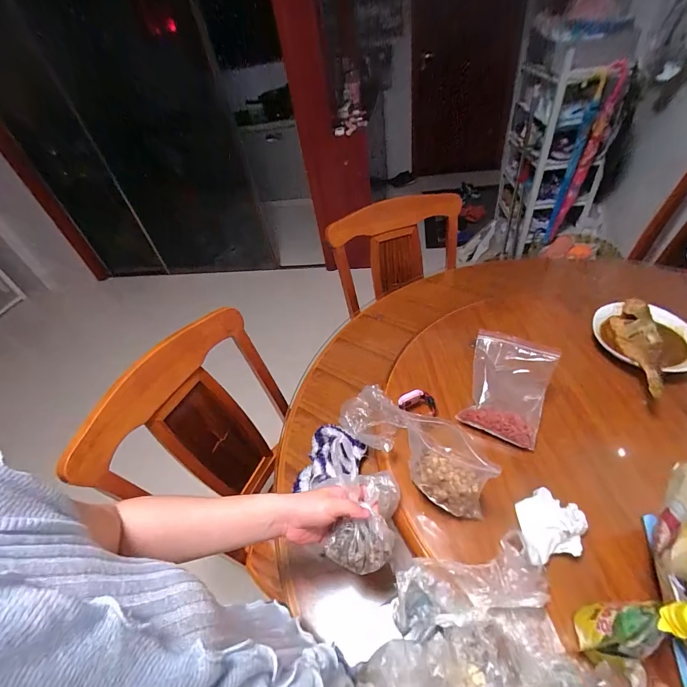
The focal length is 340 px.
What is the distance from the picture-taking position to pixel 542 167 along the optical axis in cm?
186.0

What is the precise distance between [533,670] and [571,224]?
2.276 meters

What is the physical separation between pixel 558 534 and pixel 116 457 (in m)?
0.720

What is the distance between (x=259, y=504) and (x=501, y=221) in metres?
2.610

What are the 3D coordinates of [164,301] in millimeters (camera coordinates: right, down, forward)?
(-687, -163, 1294)

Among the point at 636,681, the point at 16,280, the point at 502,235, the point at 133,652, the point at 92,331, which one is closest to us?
the point at 133,652

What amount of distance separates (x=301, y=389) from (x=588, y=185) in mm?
2042

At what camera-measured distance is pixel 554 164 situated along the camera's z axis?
1828 millimetres

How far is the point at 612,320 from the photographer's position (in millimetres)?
740

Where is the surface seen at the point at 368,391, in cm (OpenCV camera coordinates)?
(5.0, 9.8, 68.4)

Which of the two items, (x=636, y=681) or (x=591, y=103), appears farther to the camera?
(x=591, y=103)

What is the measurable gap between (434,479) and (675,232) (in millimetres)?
1566

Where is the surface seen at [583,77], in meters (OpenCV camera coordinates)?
(1.156, -1.279, 1.618)

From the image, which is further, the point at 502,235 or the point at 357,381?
the point at 502,235

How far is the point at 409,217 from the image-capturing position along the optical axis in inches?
42.65

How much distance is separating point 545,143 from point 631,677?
218.7cm

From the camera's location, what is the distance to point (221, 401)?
81.4cm

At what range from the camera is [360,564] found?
0.406 metres

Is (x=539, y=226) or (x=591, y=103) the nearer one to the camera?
(x=591, y=103)

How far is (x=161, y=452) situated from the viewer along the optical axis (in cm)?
68.1

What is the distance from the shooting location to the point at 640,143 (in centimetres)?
170.2

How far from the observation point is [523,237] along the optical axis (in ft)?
6.791

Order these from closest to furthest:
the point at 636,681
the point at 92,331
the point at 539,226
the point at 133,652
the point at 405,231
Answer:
1. the point at 133,652
2. the point at 636,681
3. the point at 92,331
4. the point at 405,231
5. the point at 539,226
